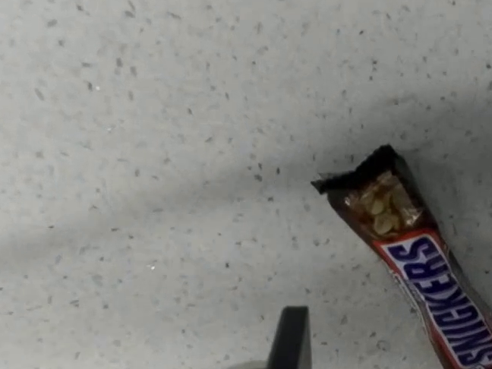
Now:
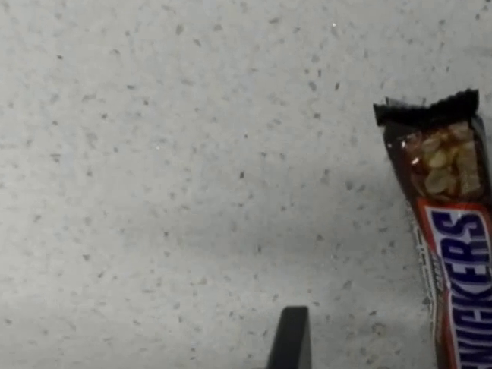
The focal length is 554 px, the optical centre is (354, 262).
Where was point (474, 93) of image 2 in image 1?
[387, 147]
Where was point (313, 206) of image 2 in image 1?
[293, 269]
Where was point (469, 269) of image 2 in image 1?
[434, 281]
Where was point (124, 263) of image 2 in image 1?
[158, 365]
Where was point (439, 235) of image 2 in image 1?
[400, 263]
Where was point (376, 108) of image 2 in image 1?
[314, 183]
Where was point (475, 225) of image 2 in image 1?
[426, 245]
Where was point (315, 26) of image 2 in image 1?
[243, 131]
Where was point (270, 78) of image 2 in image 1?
[222, 184]
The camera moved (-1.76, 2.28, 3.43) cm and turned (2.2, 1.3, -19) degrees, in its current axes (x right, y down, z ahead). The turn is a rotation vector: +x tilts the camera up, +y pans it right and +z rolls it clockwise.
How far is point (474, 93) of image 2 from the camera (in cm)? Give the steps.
Match in image 1: (387, 147)
Lens distortion: small
With the camera's turn undone = (387, 147) rotated by (-2.2, -1.3, 19) degrees = (406, 184)
Shift in y = 184 - 93 = 91 px
Pixels from centre = 184 - 262 = -78 px
Depth = (focal length * move down - pixels from centre * move ahead) / shift = (554 * 2.28 - (-78) * 3.43) / 91 = (1263.12 - (-267.54)) / 91 = 1530.66 / 91 = 16.8 cm
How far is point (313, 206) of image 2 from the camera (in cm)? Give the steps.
Match in image 1: (293, 269)
Lens distortion: small
With the camera's turn undone = (293, 269) rotated by (-2.2, -1.3, 19) degrees = (278, 268)
Shift in y = 268 - 206 = 62 px
Pixels from centre = 268 - 262 = 6 px
Depth = (focal length * move down - pixels from centre * move ahead) / shift = (554 * 2.28 - 6 * 3.43) / 62 = (1263.12 - 20.58) / 62 = 1242.54 / 62 = 20.0 cm
